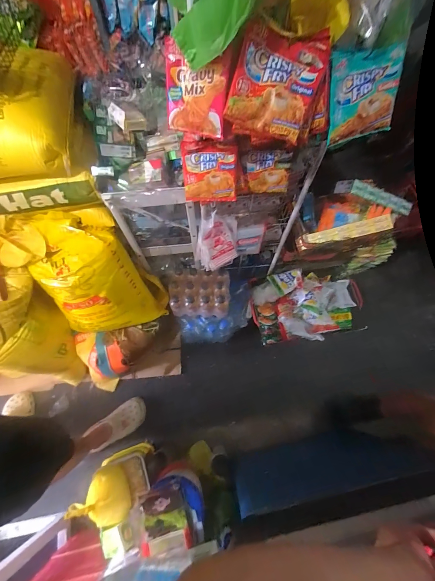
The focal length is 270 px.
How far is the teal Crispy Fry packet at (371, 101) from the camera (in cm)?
48.9
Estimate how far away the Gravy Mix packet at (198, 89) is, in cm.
45.4
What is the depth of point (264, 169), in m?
0.639
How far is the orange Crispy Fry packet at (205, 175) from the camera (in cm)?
60.9
